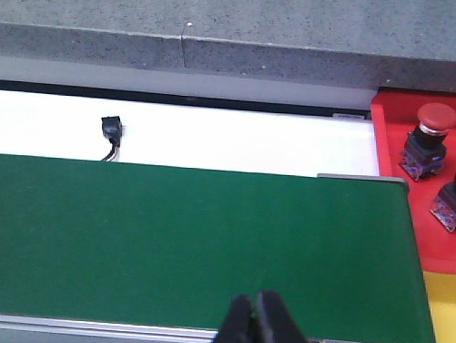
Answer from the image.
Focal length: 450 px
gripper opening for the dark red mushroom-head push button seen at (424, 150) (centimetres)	4
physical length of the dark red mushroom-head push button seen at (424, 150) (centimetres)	8
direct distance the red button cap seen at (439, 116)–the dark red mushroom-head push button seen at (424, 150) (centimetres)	4
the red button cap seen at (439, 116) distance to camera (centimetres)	43
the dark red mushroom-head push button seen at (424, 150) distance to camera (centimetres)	45
